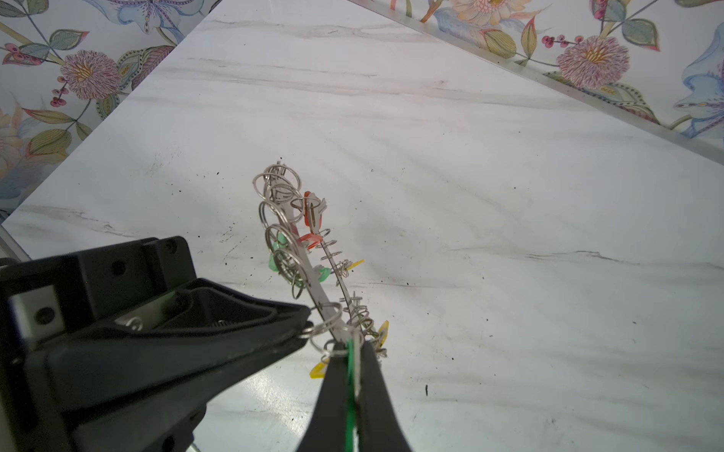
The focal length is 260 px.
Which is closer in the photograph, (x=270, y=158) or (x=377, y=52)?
(x=270, y=158)

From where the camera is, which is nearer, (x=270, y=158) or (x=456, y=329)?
(x=456, y=329)

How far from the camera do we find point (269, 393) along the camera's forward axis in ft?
1.113

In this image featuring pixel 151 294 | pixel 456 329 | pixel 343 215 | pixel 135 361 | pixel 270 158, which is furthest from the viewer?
pixel 270 158

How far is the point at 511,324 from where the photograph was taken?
13.81 inches

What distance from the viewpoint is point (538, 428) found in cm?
32.3

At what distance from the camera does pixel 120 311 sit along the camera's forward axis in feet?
0.381

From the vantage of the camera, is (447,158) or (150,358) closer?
(150,358)

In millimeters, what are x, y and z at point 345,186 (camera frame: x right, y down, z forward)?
(-27, -60, 407)

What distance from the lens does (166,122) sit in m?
0.451

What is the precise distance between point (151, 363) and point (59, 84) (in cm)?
64.9

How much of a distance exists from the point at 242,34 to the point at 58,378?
610mm

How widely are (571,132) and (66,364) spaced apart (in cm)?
57.5

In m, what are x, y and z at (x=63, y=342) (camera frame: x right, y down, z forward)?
(-0.099, 0.036, 0.082)

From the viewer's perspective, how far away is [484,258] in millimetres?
373

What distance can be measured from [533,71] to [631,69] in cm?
12.6

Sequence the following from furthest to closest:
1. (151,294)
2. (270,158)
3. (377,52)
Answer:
1. (377,52)
2. (270,158)
3. (151,294)

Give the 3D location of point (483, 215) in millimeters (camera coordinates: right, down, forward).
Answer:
(179, -17, 388)

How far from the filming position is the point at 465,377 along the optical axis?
13.29 inches

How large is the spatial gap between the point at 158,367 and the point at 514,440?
388mm

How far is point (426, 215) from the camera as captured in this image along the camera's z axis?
15.39 inches

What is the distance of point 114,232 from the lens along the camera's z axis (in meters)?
0.401
